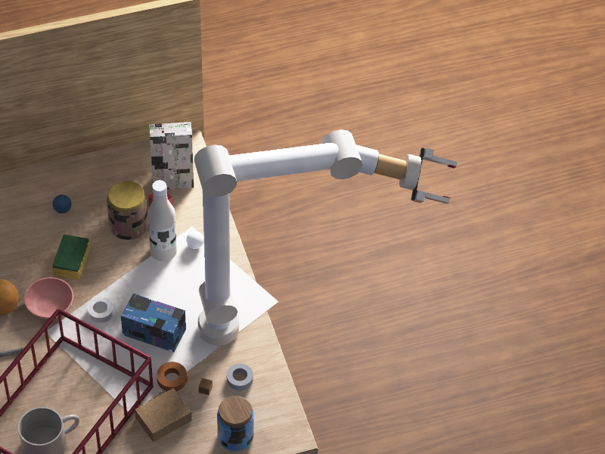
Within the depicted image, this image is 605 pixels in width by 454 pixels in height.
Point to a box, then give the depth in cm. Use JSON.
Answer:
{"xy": [172, 154], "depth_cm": 394.1}

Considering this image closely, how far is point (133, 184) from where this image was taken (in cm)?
389.9

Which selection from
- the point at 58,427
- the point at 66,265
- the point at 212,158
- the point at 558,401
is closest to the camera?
the point at 212,158

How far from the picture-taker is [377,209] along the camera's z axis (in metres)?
5.020

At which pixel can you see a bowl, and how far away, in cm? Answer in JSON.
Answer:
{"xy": [48, 296], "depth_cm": 383.9}

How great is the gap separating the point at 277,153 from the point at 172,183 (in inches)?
24.98

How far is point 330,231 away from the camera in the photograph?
16.290 ft

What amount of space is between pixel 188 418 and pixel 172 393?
64mm

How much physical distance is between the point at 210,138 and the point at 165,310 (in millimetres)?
1494

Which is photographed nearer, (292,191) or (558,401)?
(558,401)

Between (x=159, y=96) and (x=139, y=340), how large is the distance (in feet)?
1.962

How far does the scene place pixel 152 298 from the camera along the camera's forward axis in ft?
12.624

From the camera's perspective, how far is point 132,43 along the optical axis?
386.2 centimetres

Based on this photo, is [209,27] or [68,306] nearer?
[68,306]

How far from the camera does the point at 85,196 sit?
13.187ft

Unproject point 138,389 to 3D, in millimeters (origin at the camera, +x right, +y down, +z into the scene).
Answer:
(-341, 337, 3633)

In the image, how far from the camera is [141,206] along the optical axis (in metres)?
3.881

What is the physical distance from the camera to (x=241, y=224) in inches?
195.83

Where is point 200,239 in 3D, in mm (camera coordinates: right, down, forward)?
(-227, 28, 3910)
